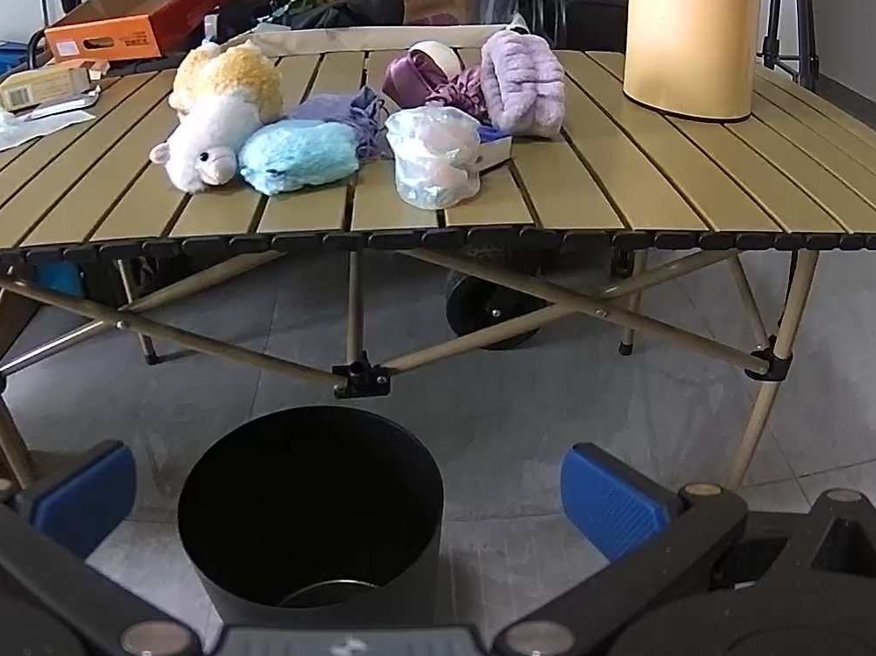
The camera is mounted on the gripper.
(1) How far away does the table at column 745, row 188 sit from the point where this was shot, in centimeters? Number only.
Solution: 43.2
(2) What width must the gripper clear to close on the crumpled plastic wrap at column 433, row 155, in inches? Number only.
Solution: 2.2
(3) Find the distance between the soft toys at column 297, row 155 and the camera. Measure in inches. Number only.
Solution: 17.4
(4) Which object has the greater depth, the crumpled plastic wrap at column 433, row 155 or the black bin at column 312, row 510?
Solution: black bin
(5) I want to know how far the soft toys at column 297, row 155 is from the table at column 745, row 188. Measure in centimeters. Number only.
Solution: 33.9
